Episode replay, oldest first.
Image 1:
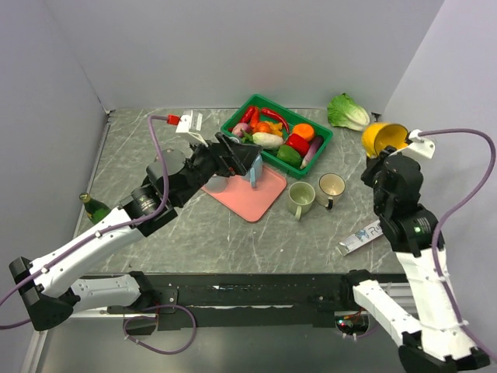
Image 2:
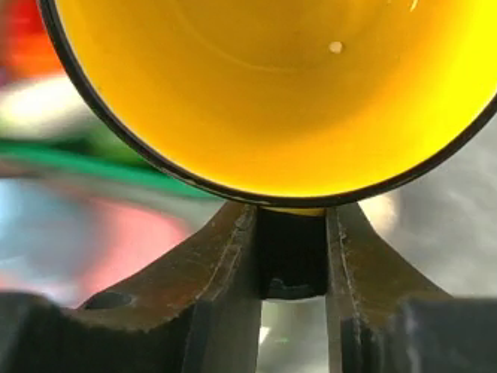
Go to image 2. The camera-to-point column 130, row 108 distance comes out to 108 millimeters.
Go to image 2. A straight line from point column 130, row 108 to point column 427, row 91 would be 59 millimeters long.
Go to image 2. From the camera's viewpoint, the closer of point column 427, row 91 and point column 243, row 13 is point column 427, row 91.
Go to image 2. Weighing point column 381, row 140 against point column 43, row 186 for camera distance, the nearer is point column 381, row 140.
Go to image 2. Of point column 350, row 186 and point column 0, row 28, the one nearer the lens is point column 350, row 186.
